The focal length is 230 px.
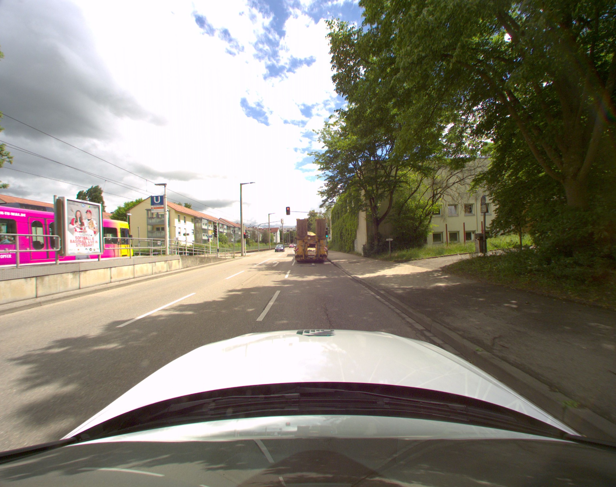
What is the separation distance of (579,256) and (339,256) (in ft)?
60.1

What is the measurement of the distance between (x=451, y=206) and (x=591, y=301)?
737 inches

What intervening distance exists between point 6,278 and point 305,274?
9386mm

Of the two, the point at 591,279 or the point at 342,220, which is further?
the point at 342,220

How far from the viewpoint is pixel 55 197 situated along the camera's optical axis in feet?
23.6

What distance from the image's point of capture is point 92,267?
807cm

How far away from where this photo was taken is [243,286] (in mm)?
8497

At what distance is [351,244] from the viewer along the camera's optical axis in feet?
90.3

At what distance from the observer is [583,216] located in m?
5.39

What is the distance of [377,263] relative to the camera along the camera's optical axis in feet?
48.6

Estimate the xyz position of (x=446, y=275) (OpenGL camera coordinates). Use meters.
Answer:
(5.03, -1.23, -8.64)

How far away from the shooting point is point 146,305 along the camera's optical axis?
612cm

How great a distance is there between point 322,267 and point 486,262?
8.62 m

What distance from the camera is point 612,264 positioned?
5.29 metres

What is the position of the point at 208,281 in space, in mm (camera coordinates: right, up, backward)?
(-4467, -1666, -9926)

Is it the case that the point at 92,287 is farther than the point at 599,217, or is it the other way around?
the point at 92,287

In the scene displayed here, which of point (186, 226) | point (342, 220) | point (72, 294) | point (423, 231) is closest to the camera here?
point (72, 294)

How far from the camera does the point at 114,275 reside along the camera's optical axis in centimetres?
902

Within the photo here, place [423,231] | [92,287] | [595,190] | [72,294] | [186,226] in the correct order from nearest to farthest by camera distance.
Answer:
[595,190], [72,294], [92,287], [423,231], [186,226]

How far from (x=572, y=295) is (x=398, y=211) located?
14792mm

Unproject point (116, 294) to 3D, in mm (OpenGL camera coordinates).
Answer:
(-6261, -1641, -7383)

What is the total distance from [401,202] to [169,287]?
16.9 metres

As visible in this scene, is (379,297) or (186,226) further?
(186,226)
